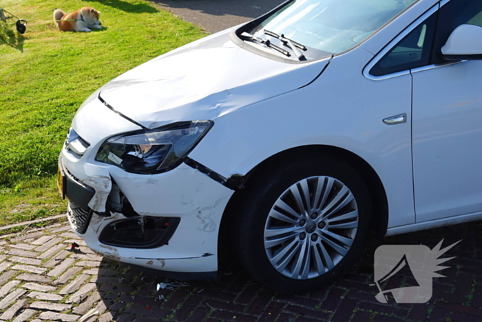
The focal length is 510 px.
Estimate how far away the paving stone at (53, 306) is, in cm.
317.3
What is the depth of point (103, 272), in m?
3.49
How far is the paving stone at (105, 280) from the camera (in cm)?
340.6
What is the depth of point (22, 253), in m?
3.80
